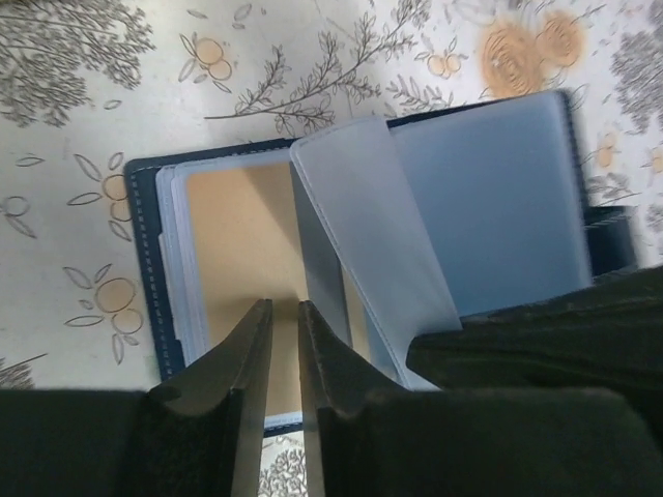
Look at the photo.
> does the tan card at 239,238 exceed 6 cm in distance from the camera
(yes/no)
yes
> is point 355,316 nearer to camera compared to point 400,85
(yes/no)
yes
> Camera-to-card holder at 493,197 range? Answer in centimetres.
14.4 cm
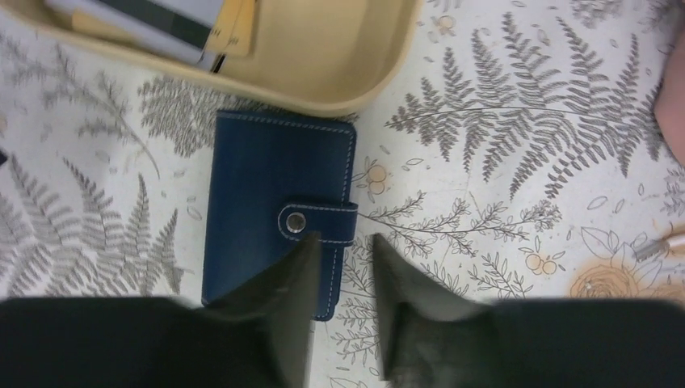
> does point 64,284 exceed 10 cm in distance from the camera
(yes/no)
yes
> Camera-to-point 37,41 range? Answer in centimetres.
18.8 cm
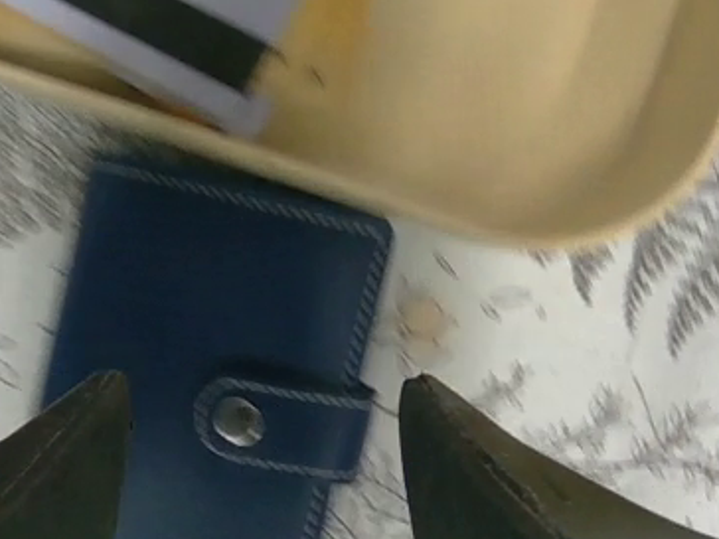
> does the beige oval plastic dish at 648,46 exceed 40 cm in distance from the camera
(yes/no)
no
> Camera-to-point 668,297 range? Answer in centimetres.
21.9 cm
